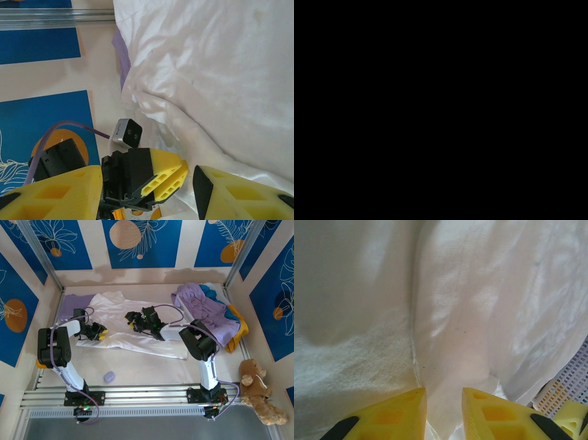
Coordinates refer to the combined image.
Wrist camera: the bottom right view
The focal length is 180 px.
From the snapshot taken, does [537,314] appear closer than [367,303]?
No

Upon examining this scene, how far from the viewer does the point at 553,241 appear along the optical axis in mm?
120

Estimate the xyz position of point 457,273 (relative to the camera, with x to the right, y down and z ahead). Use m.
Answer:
(0.007, -0.025, 0.080)

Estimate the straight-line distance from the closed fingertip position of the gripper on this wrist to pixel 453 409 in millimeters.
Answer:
50

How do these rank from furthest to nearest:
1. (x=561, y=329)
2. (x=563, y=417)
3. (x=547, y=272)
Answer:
(x=561, y=329), (x=563, y=417), (x=547, y=272)

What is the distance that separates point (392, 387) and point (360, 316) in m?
0.047

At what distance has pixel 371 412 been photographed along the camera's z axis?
6.7 cm

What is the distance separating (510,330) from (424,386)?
0.088m

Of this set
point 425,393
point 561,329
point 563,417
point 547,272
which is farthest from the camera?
point 561,329

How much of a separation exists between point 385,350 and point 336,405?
0.102 ft

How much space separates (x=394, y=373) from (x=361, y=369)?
0.018 meters

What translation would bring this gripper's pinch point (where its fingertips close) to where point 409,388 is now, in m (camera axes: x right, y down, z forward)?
(-0.020, -0.001, 0.009)

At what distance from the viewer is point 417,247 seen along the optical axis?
0.063 m

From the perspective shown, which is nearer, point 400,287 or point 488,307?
point 400,287

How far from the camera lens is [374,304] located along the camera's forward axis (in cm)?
6.4

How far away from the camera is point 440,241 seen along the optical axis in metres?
0.068

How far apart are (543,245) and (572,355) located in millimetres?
424

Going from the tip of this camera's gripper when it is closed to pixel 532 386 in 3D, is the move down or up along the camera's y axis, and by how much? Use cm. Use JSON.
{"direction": "down", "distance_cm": 7.7}

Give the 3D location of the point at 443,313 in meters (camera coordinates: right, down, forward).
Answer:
(0.001, -0.008, 0.086)

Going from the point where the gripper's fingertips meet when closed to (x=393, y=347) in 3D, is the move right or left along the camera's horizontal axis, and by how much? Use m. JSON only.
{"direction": "left", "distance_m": 0.023}

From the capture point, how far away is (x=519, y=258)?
106mm

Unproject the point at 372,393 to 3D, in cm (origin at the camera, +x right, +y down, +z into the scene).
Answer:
(-3.3, 3.1, 8.7)

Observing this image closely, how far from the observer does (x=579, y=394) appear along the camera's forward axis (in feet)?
1.445

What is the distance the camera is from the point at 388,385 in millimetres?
91

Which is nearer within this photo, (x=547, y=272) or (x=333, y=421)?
(x=333, y=421)

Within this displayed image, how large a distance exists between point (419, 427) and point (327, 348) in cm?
4.7

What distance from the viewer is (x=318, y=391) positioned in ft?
0.223
